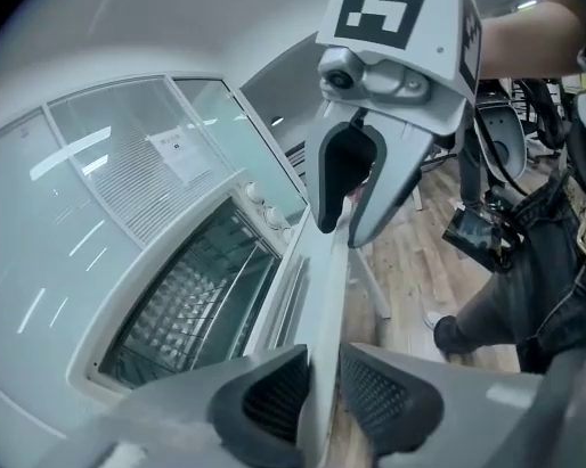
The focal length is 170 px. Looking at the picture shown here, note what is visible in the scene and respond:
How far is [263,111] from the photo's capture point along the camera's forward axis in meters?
3.920

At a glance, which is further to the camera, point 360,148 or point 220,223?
point 220,223

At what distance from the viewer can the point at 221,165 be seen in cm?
152.0

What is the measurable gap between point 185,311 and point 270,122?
187.91 inches

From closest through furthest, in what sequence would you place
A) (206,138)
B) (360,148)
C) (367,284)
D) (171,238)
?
(360,148), (171,238), (367,284), (206,138)

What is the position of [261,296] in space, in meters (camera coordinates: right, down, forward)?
(-0.061, 0.117, 0.312)

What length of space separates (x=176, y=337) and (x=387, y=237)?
149.7cm

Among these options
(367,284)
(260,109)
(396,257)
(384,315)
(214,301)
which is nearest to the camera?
(214,301)

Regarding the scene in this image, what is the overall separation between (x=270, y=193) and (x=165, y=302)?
6.317 feet

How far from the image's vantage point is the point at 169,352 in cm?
30.6

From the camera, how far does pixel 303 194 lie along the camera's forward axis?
2622 mm

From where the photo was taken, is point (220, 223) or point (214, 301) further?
point (214, 301)

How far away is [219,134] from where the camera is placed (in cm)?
168.3

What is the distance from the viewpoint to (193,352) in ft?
1.039

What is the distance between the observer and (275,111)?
3.889m

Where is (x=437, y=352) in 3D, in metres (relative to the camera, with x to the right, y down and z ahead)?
(0.689, 0.563, 0.539)

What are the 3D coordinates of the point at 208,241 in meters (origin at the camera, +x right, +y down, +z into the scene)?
(-0.215, 0.017, 0.422)

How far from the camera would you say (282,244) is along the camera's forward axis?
1.233 ft

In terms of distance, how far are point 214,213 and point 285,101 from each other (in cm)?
464.9

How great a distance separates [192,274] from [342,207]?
443 millimetres

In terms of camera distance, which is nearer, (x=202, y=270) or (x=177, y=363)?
(x=177, y=363)

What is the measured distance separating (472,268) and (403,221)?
74.4 cm

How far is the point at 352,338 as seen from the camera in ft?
2.891
